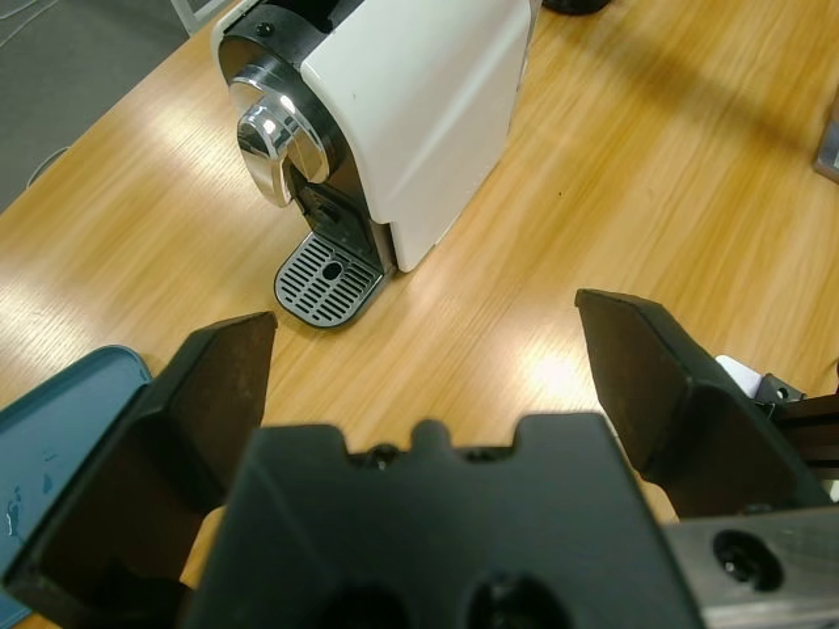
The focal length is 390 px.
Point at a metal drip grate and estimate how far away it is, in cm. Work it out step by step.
Position in the image: (324, 285)
Endpoints: (287, 260), (359, 308)
Size in pixels = √((359 − 287)² + (308 − 260)²) = 87 px
Actual size ≈ 8.2 cm
Depth = focal length × actual size / size in pixels = 390 × 8.2 / 87 = 36.8 cm
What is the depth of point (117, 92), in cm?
146.2
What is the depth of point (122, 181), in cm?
41.9
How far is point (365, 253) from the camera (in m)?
0.34
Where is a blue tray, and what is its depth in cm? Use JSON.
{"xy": [50, 429], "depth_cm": 33.9}
